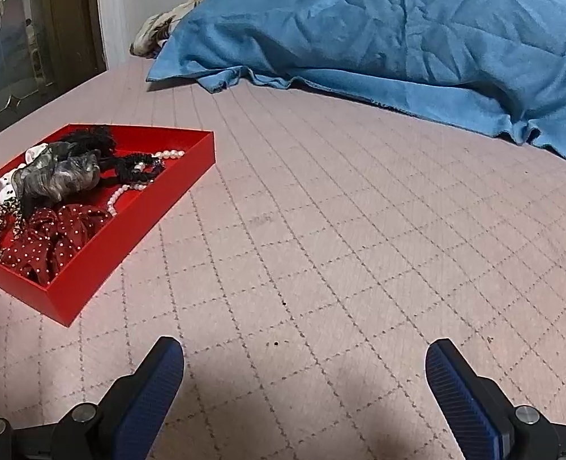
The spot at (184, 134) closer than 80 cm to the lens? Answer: yes
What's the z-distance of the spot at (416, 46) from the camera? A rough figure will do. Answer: 48 cm
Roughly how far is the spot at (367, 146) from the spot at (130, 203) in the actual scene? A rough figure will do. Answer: 28 cm
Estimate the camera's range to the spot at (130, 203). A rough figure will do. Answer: 24 cm
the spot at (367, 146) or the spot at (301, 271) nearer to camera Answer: the spot at (301, 271)
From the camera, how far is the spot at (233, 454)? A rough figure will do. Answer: 14 cm
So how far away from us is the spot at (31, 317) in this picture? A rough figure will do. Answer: 20 cm
